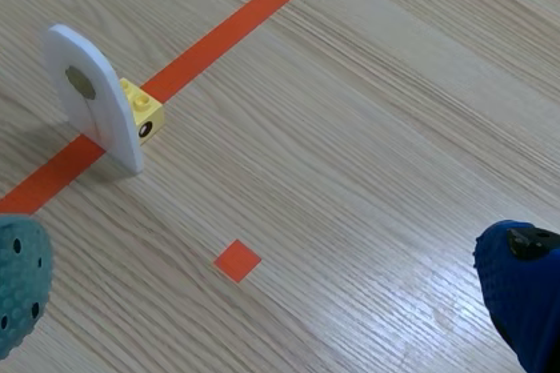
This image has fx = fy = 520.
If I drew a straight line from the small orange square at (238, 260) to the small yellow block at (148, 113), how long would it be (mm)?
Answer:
101 mm
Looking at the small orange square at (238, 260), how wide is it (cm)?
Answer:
1.9 cm
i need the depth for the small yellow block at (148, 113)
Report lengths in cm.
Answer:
30.6 cm
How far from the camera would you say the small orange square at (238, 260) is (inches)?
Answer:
11.8 in
